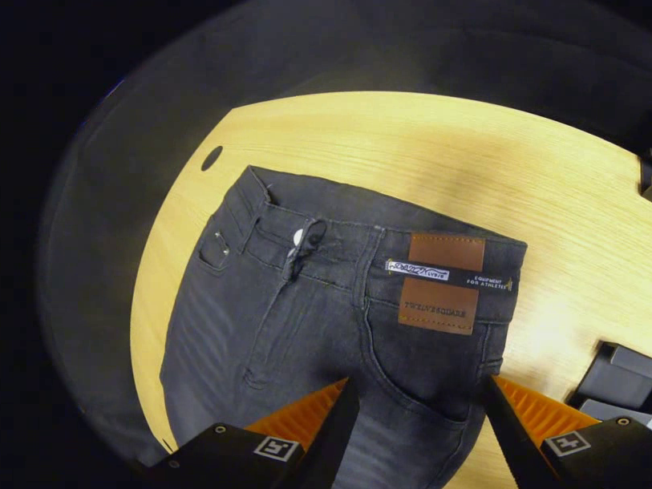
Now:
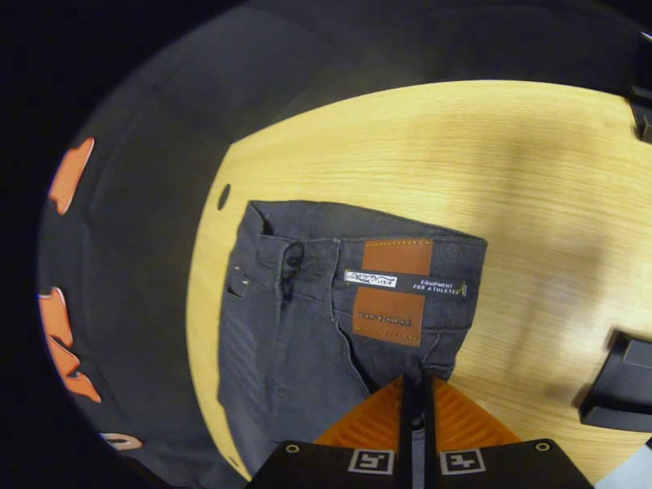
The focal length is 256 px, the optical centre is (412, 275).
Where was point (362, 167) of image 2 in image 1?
[391, 160]
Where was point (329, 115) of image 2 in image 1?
[359, 101]
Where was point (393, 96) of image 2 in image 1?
[433, 101]
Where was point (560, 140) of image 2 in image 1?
[578, 181]
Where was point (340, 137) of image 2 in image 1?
[369, 125]
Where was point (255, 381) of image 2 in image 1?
[215, 365]
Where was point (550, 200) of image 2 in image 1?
[562, 228]
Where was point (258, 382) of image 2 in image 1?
[219, 367]
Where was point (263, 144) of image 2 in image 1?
[274, 113]
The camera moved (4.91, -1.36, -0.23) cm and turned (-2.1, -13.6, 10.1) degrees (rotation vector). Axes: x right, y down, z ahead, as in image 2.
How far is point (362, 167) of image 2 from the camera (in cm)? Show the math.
Match in image 1: (391, 160)
Lens distortion: too large to triangulate
Depth ≈ 19.2 cm
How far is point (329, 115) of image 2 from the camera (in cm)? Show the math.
Match in image 1: (359, 101)
Lens distortion: too large to triangulate
Depth ≈ 22.7 cm
